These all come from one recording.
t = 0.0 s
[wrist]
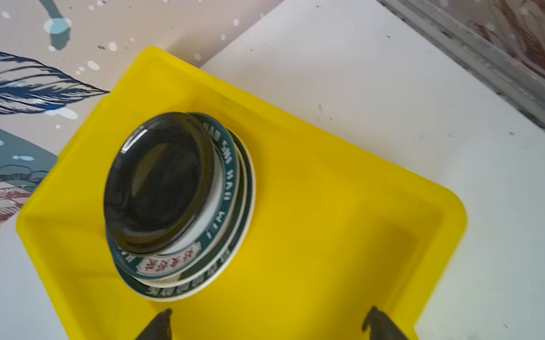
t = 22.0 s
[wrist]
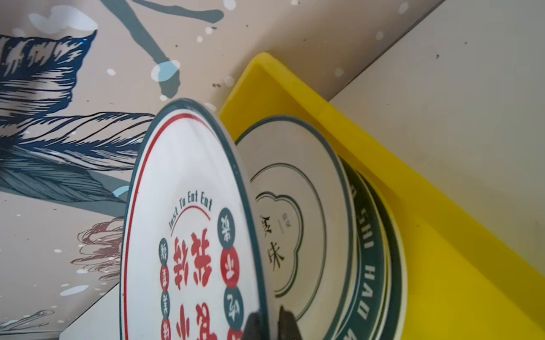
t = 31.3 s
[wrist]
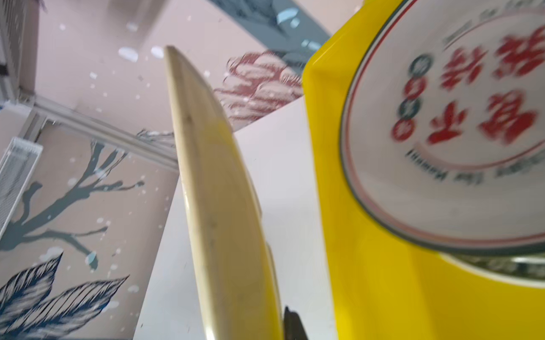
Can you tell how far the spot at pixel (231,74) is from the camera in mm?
478 millimeters
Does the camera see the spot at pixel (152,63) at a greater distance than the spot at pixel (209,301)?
yes
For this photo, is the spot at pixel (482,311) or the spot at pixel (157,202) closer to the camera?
the spot at pixel (482,311)
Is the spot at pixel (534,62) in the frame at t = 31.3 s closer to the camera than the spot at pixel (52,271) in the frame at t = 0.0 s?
yes
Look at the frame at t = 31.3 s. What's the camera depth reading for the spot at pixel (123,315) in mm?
741 millimeters
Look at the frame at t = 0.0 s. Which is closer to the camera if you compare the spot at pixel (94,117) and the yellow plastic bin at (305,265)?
the yellow plastic bin at (305,265)
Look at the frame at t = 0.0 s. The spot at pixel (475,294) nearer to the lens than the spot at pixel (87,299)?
yes
